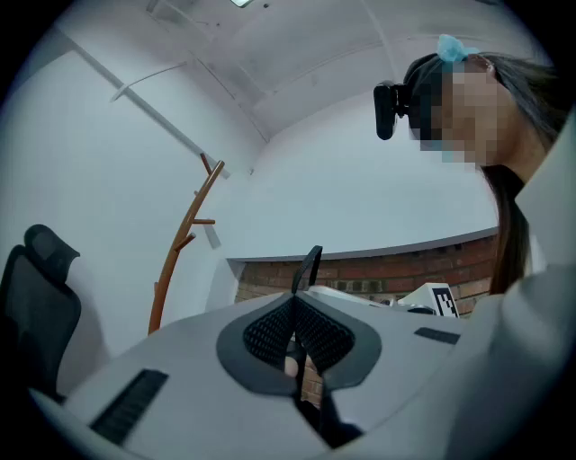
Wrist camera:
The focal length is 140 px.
Where in the image can you see a coat rack? Format: JSON
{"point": [174, 252]}
